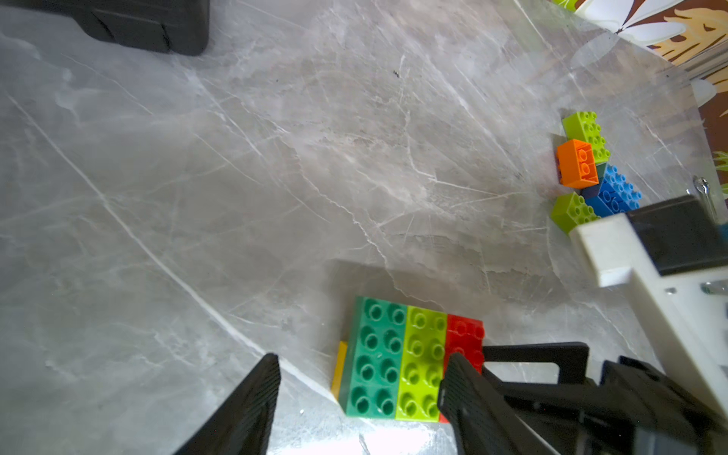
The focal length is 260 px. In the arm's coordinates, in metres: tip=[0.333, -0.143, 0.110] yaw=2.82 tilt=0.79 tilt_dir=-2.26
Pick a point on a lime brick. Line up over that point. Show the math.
Lime brick: pixel (425, 332)
Going straight down, the gripper lands at: (316, 334)
Gap right in the picture ≈ 0.066 m
Gap up in the picture ≈ 0.003 m
Picture right, in the arm's axes = (cos(yaw), sin(yaw)) = (cos(2.82), sin(2.82)) = (-0.949, 0.316)
Picture up, in the arm's axes = (-sin(yaw), cos(yaw)) = (-0.316, -0.949)
Move = gap right · picture right + gap up · picture up = 0.066 · (-0.949, 0.316) + 0.003 · (-0.316, -0.949) = (-0.064, 0.018) m
Target = tip + move = (0.333, -0.143) + (-0.064, 0.018) = (0.269, -0.125) m
Distance to move = √((-0.064)² + 0.018²) = 0.066 m
Lined up to begin with (within 0.02 m)? 0.066 ≥ 0.02, so no
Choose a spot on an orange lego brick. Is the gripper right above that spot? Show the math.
Orange lego brick: pixel (577, 168)
Going straight down, the gripper lands at: (316, 334)
Gap right in the picture ≈ 0.286 m
Gap up in the picture ≈ 0.157 m
Picture right, in the arm's axes = (cos(yaw), sin(yaw)) = (cos(2.82), sin(2.82)) = (-0.949, 0.316)
Picture up, in the arm's axes = (-sin(yaw), cos(yaw)) = (-0.316, -0.949)
Move = gap right · picture right + gap up · picture up = 0.286 · (-0.949, 0.316) + 0.157 · (-0.316, -0.949) = (-0.321, -0.059) m
Target = tip + move = (0.333, -0.143) + (-0.321, -0.059) = (0.012, -0.202) m
Distance to move = √((-0.321)² + (-0.059)²) = 0.326 m
Lined up (within 0.02 m)? 0.326 ≥ 0.02, so no
